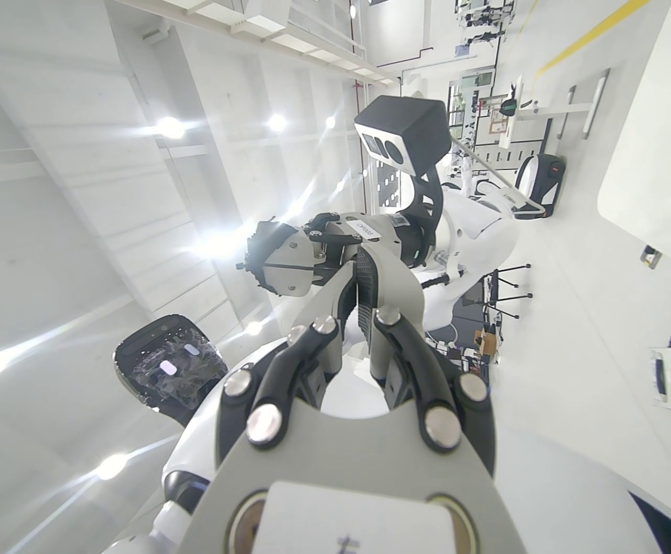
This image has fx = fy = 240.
* **depth to point column 142, row 58 (meters):** 2.93
* **deeper of point column 103, row 453 and point column 555, row 154:** point column 103, row 453
* **point column 150, row 176 depth (from camera) (meters):** 2.87
* **point column 555, row 154 ↔ point column 343, row 204 distance (meters):** 5.05
* **point column 584, row 298-to-point column 353, row 43 depth gap (meters):** 4.10
* **point column 343, row 204 camera range (meters):** 6.86
